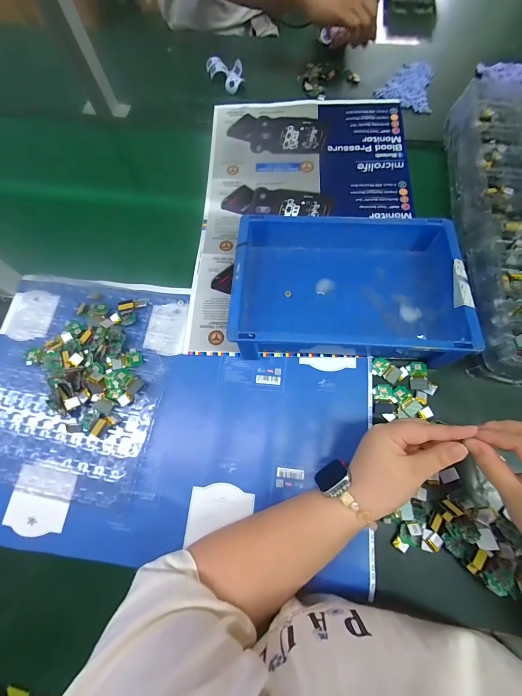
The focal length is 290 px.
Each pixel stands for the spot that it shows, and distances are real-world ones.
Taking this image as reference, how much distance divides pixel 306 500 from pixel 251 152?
24.23 inches

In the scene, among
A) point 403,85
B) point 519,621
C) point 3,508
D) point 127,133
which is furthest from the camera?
point 127,133

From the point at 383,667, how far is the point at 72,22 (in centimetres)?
94.6

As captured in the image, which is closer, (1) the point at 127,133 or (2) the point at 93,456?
(2) the point at 93,456

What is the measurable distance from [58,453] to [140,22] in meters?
1.282

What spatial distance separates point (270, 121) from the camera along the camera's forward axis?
1.975 ft

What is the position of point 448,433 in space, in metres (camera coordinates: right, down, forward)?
(0.179, 0.082, 0.280)

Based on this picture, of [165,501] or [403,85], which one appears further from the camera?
[403,85]

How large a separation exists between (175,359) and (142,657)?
299mm

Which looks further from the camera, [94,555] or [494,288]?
[494,288]

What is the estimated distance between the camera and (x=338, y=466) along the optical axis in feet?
1.041

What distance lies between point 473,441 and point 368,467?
0.101 metres

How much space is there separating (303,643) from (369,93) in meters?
0.915

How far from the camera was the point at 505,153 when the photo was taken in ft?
1.660

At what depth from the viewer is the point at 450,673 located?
20.3 centimetres

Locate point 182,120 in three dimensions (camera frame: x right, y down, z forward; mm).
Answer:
(-203, -587, 759)

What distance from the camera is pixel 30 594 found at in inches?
37.43

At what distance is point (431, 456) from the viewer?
0.917ft

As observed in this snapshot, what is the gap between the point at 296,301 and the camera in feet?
1.443

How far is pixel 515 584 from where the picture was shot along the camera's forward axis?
30.8 cm

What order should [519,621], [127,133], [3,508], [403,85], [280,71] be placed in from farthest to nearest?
[280,71] > [127,133] > [403,85] > [3,508] > [519,621]

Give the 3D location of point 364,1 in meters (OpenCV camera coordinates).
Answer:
(0.187, -0.627, 0.533)

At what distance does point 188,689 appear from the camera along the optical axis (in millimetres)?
165
